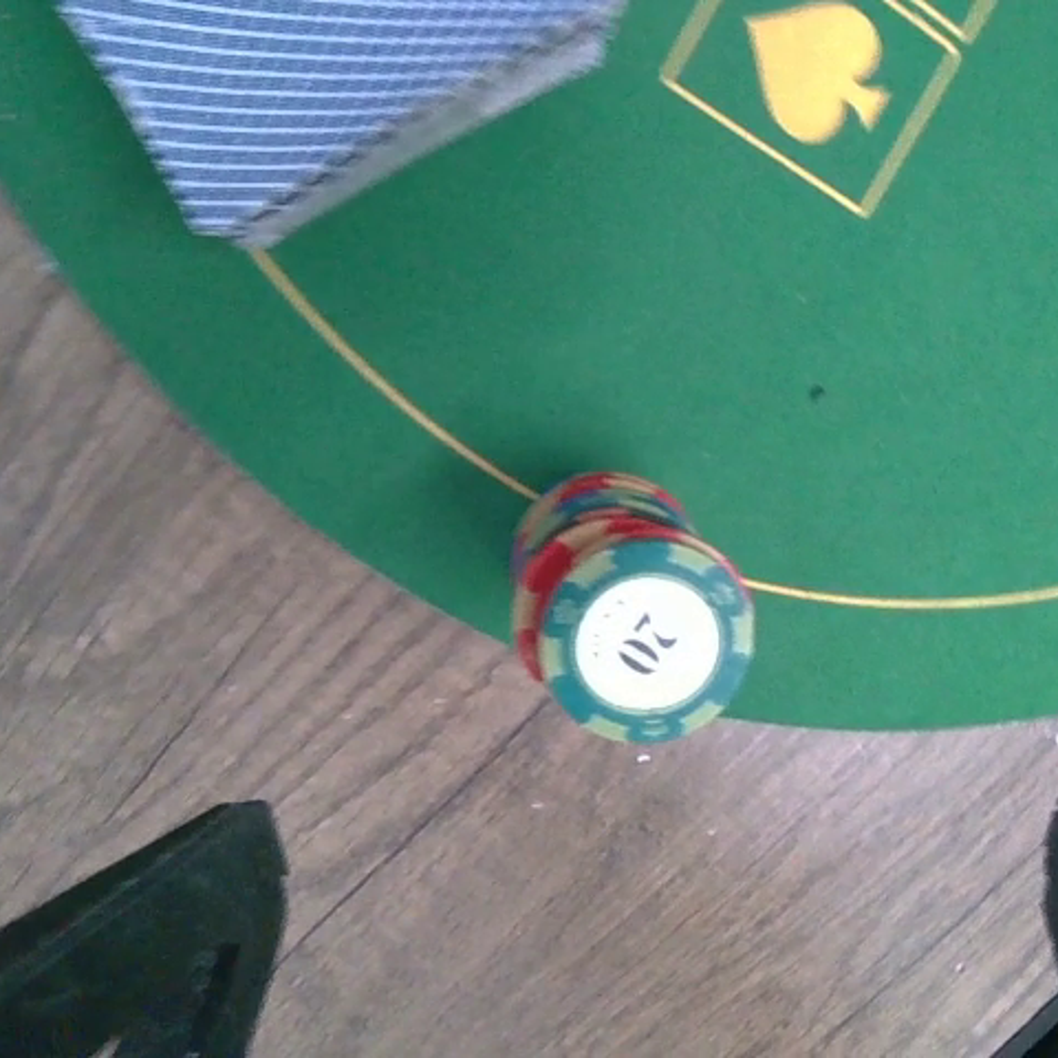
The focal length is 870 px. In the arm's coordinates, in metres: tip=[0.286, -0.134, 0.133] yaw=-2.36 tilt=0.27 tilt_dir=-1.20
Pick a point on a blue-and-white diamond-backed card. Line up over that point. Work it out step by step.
Blue-and-white diamond-backed card: pixel (270, 109)
Going straight down, the gripper lands at: (623, 659)
Offset right in the picture ~ -0.060 m
Offset up in the picture ~ 0.099 m
Picture right, in the arm's axes = (cos(yaw), sin(yaw)) = (cos(-2.36), sin(-2.36)) = (-0.710, -0.704)
Picture up, in the arm's axes = (-sin(yaw), cos(yaw)) = (0.704, -0.710)
Move = offset right * picture right + offset up * picture up = -0.060 * (-0.710, -0.704) + 0.099 * (0.704, -0.710) = (0.112, -0.028) m
New position = tip + move = (0.286, -0.134) + (0.112, -0.028) = (0.398, -0.162) m
Length of the move = sqrt(0.112**2 + (-0.028)**2) = 0.115 m
Lined up to begin with (within 0.02 m)? 0.115 >= 0.02, so no
